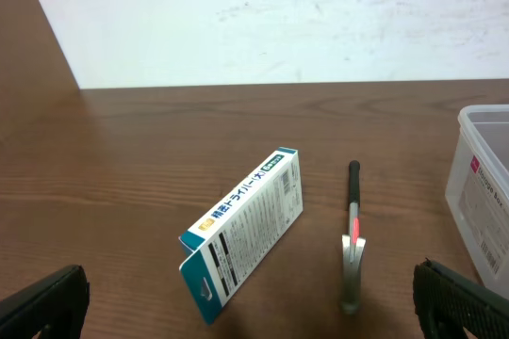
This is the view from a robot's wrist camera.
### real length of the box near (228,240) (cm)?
It's about 14.4 cm long.

